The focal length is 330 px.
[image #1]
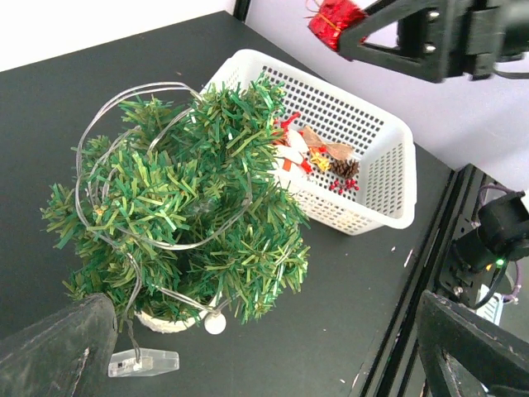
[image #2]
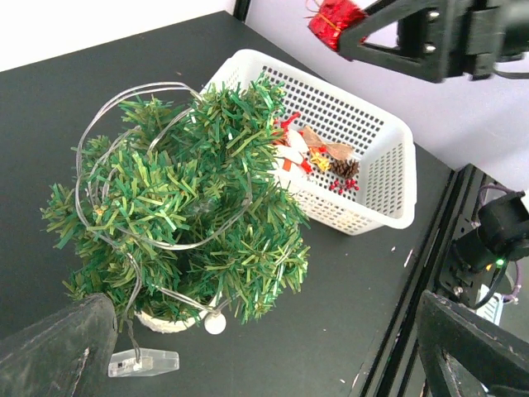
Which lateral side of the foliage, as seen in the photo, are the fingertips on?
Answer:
Right.
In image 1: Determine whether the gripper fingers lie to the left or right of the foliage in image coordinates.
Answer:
Right.
